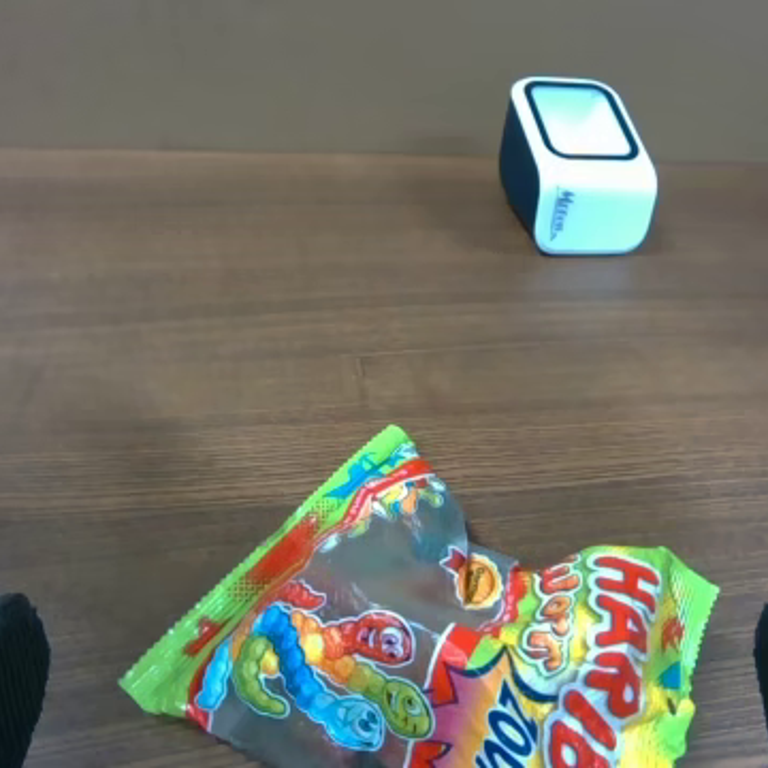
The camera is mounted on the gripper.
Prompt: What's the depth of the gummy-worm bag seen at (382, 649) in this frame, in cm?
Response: ~20.0 centimeters.

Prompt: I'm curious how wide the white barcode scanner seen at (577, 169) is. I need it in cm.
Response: ~11.3 centimeters.

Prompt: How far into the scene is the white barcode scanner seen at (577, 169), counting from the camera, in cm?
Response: ~46.5 centimeters.

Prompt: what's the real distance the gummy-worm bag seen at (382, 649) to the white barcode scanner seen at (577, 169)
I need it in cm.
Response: ~36.7 centimeters.

